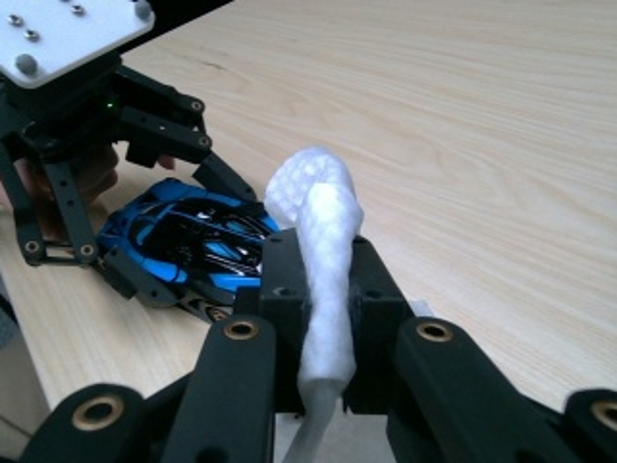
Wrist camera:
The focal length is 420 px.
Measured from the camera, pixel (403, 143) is 28 cm away.
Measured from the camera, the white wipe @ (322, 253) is 9 cm away.
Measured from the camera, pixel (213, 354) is 6 cm away.
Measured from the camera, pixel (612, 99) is 27 cm away.
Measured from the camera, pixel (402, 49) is 38 cm away.
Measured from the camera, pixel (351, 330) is 8 cm away.
